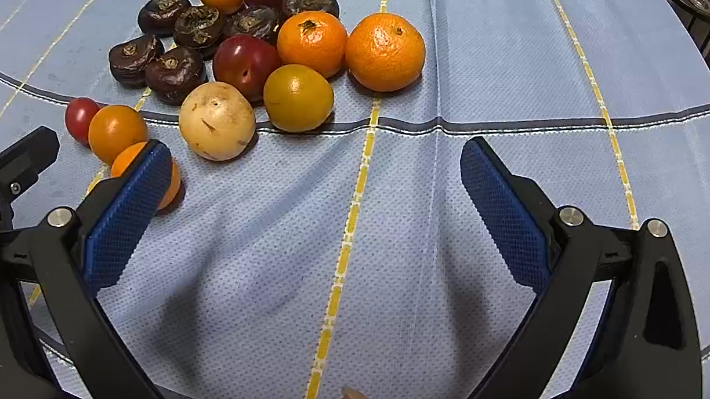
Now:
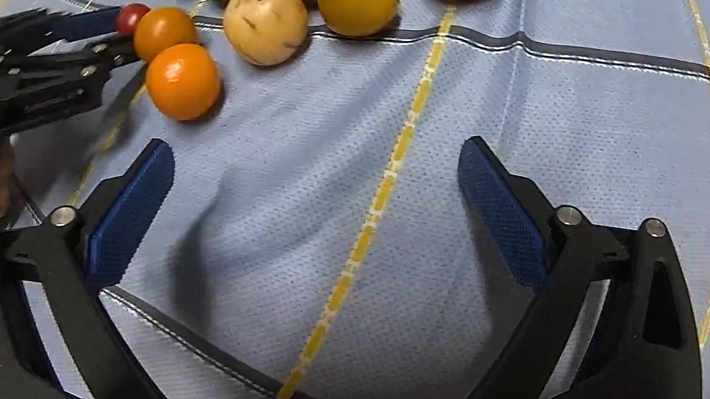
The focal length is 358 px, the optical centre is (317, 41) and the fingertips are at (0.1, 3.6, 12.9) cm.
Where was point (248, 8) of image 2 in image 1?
[205, 112]
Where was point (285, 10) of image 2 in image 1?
[238, 113]
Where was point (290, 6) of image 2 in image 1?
[242, 109]
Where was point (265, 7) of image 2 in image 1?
[221, 110]
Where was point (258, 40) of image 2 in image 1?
[216, 140]
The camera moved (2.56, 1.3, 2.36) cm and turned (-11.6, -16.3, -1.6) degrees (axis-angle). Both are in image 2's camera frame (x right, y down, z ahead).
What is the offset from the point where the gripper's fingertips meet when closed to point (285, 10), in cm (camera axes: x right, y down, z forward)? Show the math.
Match in image 1: (238, 113)
Lens distortion: small
Corrected for the turn = (238, 113) rotated by (11.6, 16.3, 1.6) degrees = (341, 38)
Parallax in x = 341 - 285 = 56 px
Pixels from centre = 341 - 317 = 24 px
Depth = (focal length * move right - pixels from centre * move ahead) / parallax = (358 * 2.56 - 24 * 2.36) / 56 = (916.48 - 56.64) / 56 = 859.84 / 56 = 15.4 cm
Right of the camera = (x - centre x) * depth / focal length = (285 - 317) * 15.4 / 358 = -1.4 cm
Down from the camera = (y - centre y) * depth / focal length = (10 - 41) * 15.4 / 358 = -1.3 cm
From the fingertips = (right, down, depth) - fingertips = (-1.4, -1.3, 15.4) - (0.1, 3.6, 12.9) = (-1.5, -4.9, 2.5) cm
Between the fingers? no
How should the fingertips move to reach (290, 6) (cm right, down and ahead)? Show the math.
Match in image 1: (242, 109)
Lens distortion: small
Corrected for the turn = (242, 109) rotated by (11.6, 16.3, 1.6) degrees = (345, 34)
Parallax in x = 345 - 290 = 55 px
Pixels from centre = 345 - 317 = 28 px
Depth = (focal length * move right - pixels from centre * move ahead) / parallax = (358 * 2.56 - 28 * 2.36) / 55 = (916.48 - 66.08) / 55 = 850.4 / 55 = 15.5 cm
Right of the camera = (x - centre x) * depth / focal length = (290 - 317) * 15.5 / 358 = -1.2 cm
Down from the camera = (y - centre y) * depth / focal length = (6 - 41) * 15.5 / 358 = -1.5 cm
From the fingertips = (right, down, depth) - fingertips = (-1.2, -1.5, 15.5) - (0.1, 3.6, 12.9) = (-1.3, -5.1, 2.6) cm
Between the fingers? no
